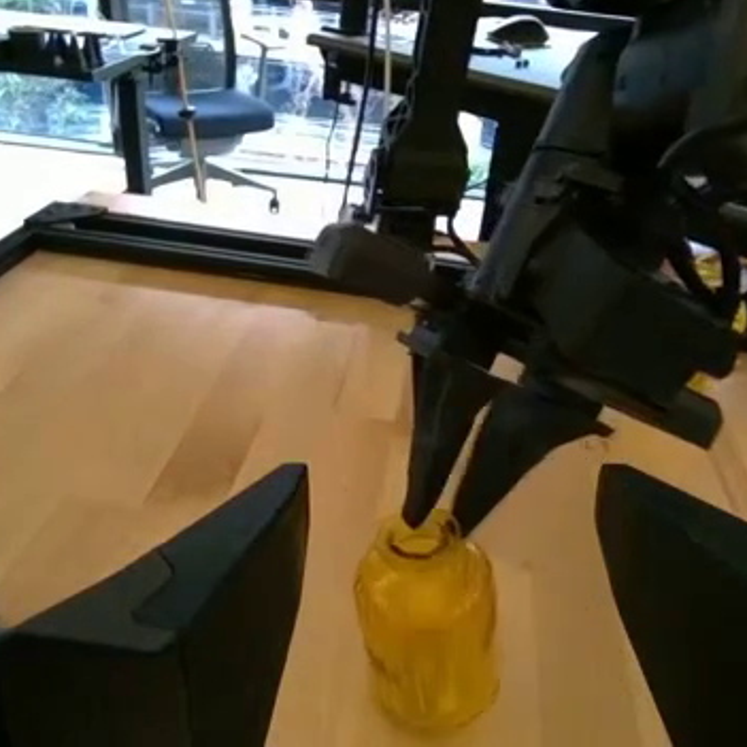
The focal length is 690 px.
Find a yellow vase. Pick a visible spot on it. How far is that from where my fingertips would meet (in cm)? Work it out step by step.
Where the fingertips would meet: pixel (451, 491), depth ≈ 11.0 cm
Yellow vase: pixel (426, 579), depth ≈ 27.4 cm
Ahead = object depth - fingertip depth = 27.4 - 11.0 = 16.4 cm
Right of the fingertips ≈ 0.6 cm
Down from the fingertips ≈ 6.4 cm
Total distance = sqrt(ahead^2 + right^2 + down^2) = sqrt(16.4^2 + 0.6^2 + 6.4^2) = 17.6 cm
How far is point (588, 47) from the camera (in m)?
0.275
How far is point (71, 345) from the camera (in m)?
0.548
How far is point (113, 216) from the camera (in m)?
0.724
